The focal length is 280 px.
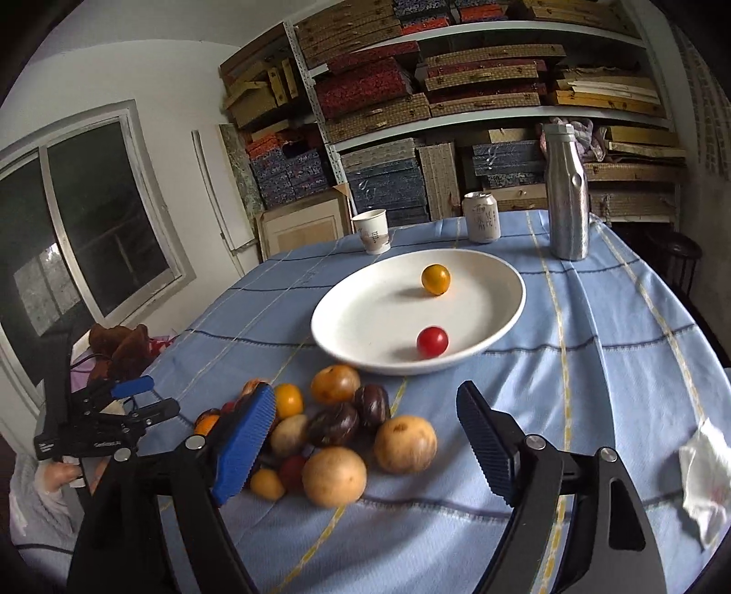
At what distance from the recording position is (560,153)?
0.285m

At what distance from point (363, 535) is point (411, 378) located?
0.156 m

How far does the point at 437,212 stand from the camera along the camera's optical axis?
136.1 cm

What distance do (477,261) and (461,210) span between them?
1092mm

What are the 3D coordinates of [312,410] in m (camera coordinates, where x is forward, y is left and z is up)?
(0.262, 0.054, -0.097)

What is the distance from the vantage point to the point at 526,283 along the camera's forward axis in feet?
1.113

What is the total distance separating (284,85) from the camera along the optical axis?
1.214m

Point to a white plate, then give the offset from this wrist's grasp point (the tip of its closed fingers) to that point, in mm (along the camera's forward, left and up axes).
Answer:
(374, 310), offset (248, -9, 37)

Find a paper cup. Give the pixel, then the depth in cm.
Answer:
[375,230], 56.2 cm

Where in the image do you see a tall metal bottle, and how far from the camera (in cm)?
[567, 192], 30.8 cm

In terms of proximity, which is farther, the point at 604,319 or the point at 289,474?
the point at 604,319

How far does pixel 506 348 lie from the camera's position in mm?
255

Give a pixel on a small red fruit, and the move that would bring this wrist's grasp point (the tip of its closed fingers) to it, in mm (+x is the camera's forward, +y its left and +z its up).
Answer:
(431, 341), offset (125, -59, 9)

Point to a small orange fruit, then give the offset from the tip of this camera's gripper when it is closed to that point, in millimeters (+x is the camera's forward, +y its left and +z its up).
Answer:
(435, 279), offset (221, -86, 77)

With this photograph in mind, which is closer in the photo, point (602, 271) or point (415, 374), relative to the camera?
point (415, 374)

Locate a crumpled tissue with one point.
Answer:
(703, 479)

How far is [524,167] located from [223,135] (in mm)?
1716

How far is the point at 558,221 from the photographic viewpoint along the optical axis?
345mm

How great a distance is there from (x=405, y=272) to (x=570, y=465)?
384 mm

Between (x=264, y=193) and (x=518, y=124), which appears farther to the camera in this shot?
(x=264, y=193)

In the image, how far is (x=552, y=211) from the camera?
0.348 metres

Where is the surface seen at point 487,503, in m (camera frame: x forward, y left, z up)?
(0.139, -0.078, -0.124)

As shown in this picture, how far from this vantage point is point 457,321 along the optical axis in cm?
30.9
